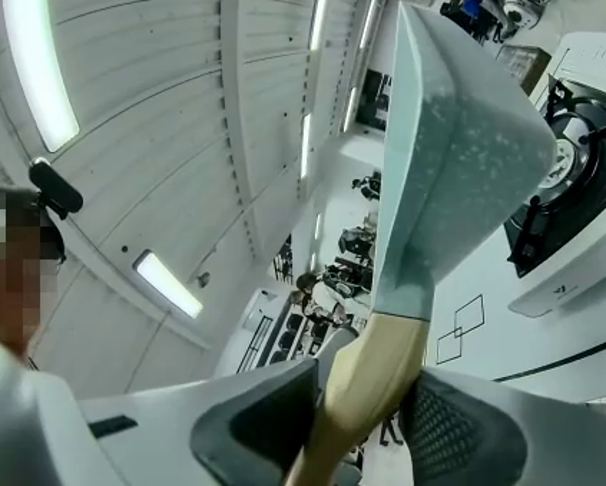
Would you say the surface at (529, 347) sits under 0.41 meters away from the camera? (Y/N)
Y
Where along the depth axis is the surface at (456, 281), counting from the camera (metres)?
about 0.44 meters
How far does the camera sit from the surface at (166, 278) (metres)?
about 1.90 meters
